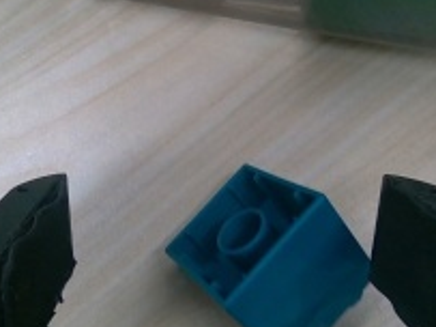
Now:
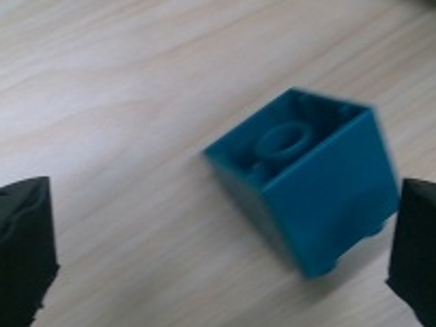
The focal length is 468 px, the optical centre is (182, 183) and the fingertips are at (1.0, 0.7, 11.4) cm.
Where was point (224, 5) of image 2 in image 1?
[120, 60]
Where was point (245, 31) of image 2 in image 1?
[142, 84]
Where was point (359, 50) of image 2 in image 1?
[256, 92]
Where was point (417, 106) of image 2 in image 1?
[316, 145]
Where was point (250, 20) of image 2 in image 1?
[146, 72]
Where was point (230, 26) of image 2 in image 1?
[127, 81]
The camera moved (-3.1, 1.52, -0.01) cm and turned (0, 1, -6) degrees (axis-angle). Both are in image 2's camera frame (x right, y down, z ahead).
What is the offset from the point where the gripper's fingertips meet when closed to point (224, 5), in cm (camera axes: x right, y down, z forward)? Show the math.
Match in image 1: (120, 60)
Lens distortion: small
With the camera's turn undone = (120, 60) rotated by (0, -1, 6) degrees = (125, 53)
Shift in x = 125 - 224 = -99 px
Pixels from centre = 125 - 182 = -57 px
Depth = (focal length * move right - pixels from centre * move ahead) / shift = (468 * (-3.1) - (-57) * (-0.01)) / (-99) = (-1450.8 - 0.57) / (-99) = -1451.37 / (-99) = 14.7 cm
Right of the camera = (x - centre x) * depth / focal length = (224 - 182) * 14.7 / 468 = 1.3 cm
Down from the camera = (y - centre y) * depth / focal length = (5 - 183) * 14.7 / 468 = -5.6 cm
From the fingertips = (right, down, depth) - fingertips = (1.3, -5.6, 14.7) - (1.0, 0.7, 11.4) = (0.3, -6.3, 3.3) cm
Between the fingers? no
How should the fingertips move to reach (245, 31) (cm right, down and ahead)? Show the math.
Match in image 1: (142, 84)
Lens distortion: small
With the camera's turn undone = (142, 84) rotated by (0, -1, 6) degrees = (144, 80)
Shift in x = 144 - 245 = -101 px
Pixels from centre = 144 - 182 = -38 px
Depth = (focal length * move right - pixels from centre * move ahead) / shift = (468 * (-3.1) - (-38) * (-0.01)) / (-101) = (-1450.8 - 0.38) / (-101) = -1451.18 / (-101) = 14.4 cm
Right of the camera = (x - centre x) * depth / focal length = (245 - 182) * 14.4 / 468 = 1.9 cm
Down from the camera = (y - centre y) * depth / focal length = (31 - 183) * 14.4 / 468 = -4.7 cm
From the fingertips = (right, down, depth) - fingertips = (1.9, -4.7, 14.4) - (1.0, 0.7, 11.4) = (0.9, -5.4, 3.0) cm
Between the fingers? no
